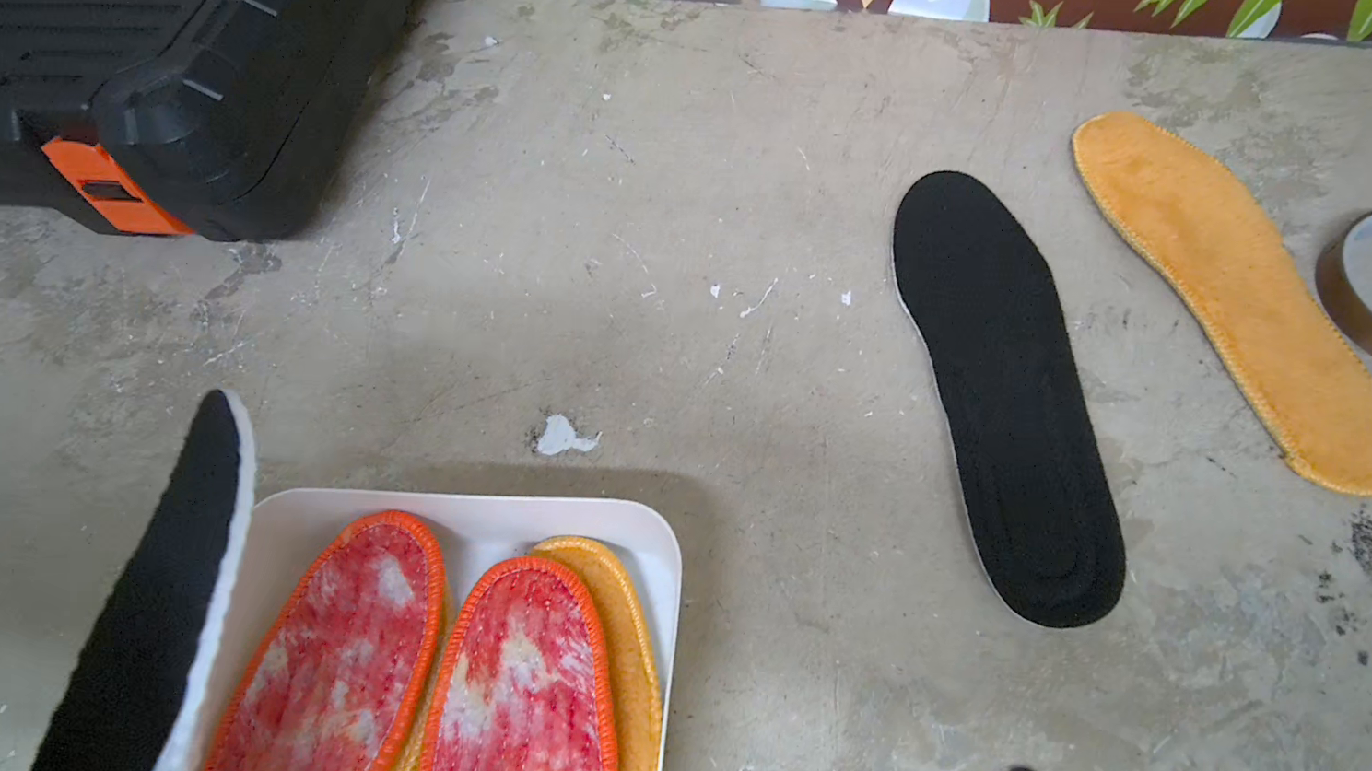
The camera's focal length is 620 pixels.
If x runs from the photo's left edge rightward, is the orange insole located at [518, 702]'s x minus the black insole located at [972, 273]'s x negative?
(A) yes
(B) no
(A) yes
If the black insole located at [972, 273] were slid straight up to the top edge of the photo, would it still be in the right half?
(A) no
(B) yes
(B) yes
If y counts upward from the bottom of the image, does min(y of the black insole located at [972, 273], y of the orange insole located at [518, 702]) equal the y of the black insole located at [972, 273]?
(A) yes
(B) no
(B) no
